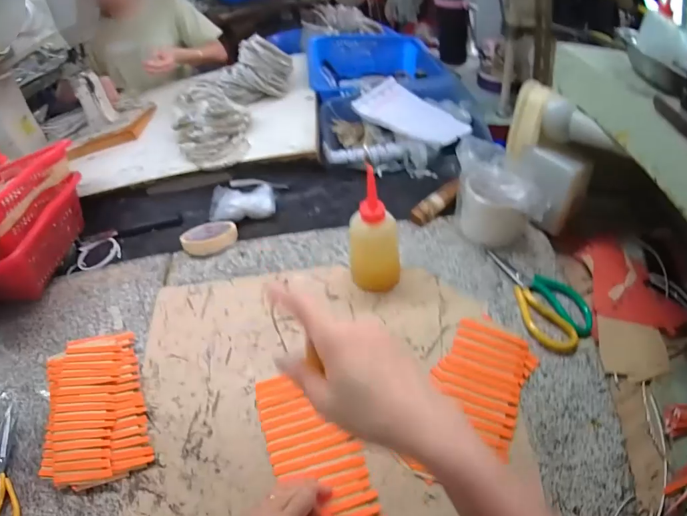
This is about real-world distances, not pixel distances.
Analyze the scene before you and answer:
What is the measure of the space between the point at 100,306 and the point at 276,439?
376mm

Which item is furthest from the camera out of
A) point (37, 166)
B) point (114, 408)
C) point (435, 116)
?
point (435, 116)

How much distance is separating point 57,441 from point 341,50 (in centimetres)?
144.3

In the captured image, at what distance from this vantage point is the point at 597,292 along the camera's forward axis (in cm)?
50.3

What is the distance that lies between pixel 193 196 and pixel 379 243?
1.326 feet

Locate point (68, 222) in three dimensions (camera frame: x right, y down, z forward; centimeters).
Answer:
(-50.9, -8.3, 64.9)

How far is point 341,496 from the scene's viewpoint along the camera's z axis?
0.358 m

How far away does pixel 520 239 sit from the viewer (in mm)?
579

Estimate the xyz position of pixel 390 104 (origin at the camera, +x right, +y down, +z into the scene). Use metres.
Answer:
(0.108, -0.313, 0.801)

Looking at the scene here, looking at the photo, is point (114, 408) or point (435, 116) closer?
point (114, 408)

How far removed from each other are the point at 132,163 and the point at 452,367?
707 mm

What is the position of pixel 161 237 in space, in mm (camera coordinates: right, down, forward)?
(-330, -43, 701)

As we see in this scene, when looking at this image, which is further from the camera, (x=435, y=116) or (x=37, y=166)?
(x=435, y=116)

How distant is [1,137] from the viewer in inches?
31.53

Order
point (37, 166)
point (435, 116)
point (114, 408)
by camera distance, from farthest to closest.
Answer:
point (435, 116)
point (37, 166)
point (114, 408)

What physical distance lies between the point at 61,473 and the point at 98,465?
0.060m

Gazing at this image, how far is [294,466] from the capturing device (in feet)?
1.272

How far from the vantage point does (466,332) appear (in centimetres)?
47.8

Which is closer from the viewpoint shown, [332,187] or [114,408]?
[114,408]

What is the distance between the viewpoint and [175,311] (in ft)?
1.793

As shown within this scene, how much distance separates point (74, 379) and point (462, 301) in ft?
1.698

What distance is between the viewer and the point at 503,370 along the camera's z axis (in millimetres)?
440

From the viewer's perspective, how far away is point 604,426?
38.1 cm
